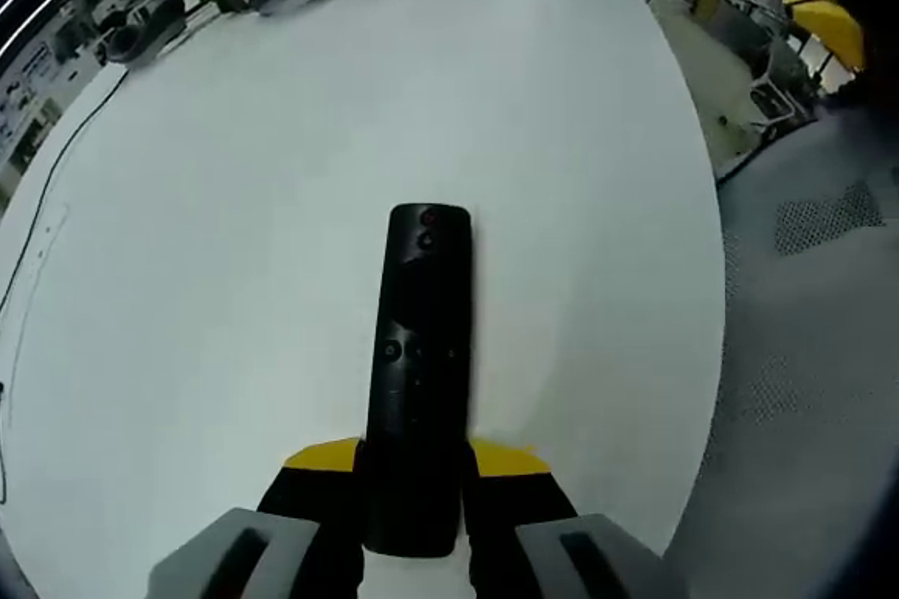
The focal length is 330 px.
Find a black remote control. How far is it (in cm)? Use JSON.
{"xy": [413, 446], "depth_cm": 10.3}
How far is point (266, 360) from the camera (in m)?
0.137
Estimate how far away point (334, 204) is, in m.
0.166
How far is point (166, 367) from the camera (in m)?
0.136
